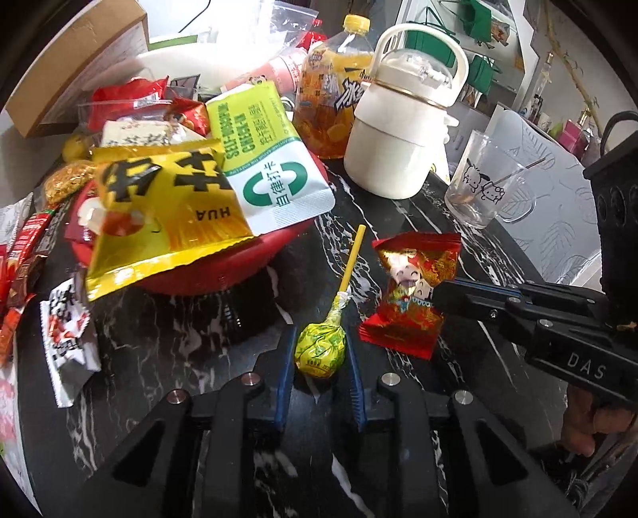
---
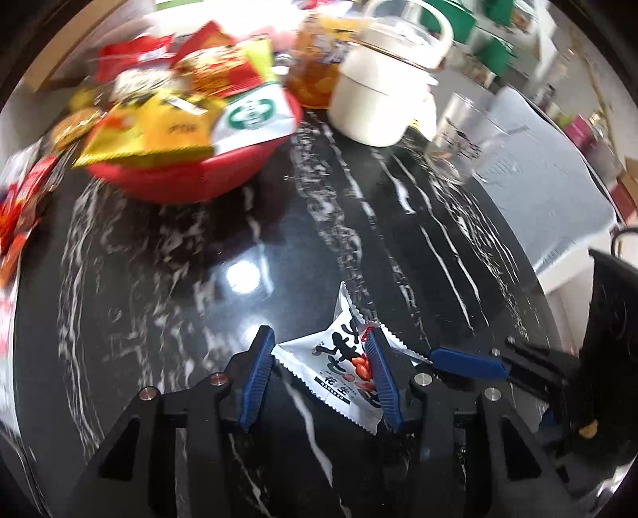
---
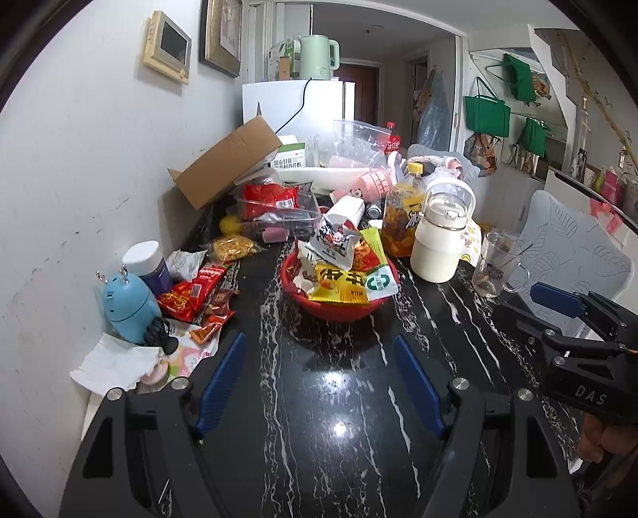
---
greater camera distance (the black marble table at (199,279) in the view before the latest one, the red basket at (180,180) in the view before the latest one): black marble table
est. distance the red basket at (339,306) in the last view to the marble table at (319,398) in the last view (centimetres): 11.7
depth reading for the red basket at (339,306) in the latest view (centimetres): 30.4
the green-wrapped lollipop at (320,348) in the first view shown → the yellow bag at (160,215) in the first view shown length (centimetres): 8.6
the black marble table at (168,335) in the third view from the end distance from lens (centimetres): 12.4
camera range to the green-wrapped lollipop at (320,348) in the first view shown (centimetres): 10.5
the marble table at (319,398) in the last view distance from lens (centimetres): 26.3
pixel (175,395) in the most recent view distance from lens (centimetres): 6.7
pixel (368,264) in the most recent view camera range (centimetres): 33.9
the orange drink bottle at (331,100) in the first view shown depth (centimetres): 22.4
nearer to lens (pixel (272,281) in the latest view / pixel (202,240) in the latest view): pixel (272,281) in the latest view
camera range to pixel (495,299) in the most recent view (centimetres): 39.6
